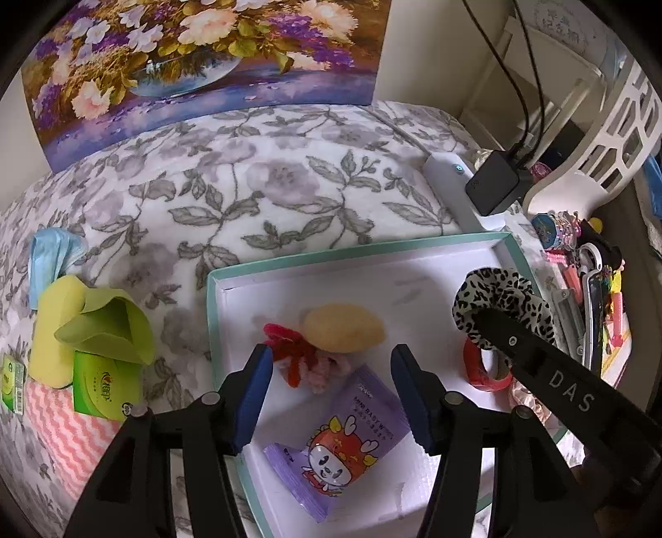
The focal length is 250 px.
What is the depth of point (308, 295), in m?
0.190
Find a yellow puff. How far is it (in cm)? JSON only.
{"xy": [344, 329], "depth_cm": 15.5}
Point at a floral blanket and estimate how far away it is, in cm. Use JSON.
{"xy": [248, 178], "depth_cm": 22.9}
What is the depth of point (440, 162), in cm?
24.9
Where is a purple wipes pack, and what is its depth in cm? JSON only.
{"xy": [352, 435], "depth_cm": 13.5}
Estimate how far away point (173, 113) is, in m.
0.252
